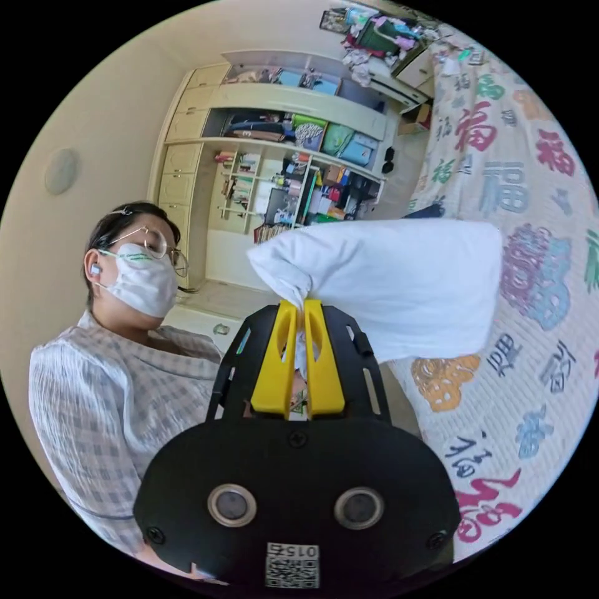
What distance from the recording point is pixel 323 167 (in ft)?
5.431

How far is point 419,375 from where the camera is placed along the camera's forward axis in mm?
272

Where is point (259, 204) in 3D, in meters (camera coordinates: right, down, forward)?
(-0.587, -1.405, 2.211)

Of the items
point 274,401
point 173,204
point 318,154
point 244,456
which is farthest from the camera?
point 173,204

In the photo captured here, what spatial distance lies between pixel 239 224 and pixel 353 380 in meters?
2.892

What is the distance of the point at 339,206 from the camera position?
1.971 m

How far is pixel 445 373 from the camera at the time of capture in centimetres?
21.8

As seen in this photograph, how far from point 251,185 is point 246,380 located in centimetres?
267.9

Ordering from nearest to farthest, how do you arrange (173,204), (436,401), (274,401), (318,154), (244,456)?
(244,456), (274,401), (436,401), (318,154), (173,204)

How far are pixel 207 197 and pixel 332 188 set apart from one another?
5.932 ft

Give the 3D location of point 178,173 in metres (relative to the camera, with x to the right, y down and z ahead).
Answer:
(-1.636, -1.733, 1.589)

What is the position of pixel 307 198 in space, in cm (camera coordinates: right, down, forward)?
(7.5, -122.3, 180.5)

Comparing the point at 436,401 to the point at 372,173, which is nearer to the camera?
the point at 436,401

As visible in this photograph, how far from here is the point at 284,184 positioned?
1889 mm

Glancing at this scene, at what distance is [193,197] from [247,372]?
106.45 inches

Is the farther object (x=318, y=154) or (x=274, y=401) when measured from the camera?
(x=318, y=154)

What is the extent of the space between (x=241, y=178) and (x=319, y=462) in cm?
278.5

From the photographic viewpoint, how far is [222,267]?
2933mm

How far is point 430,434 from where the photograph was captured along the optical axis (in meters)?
0.191

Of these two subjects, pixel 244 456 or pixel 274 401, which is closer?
pixel 244 456

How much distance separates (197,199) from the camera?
6.334 ft

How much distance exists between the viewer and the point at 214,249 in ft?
8.933

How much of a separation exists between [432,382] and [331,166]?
2.109 metres
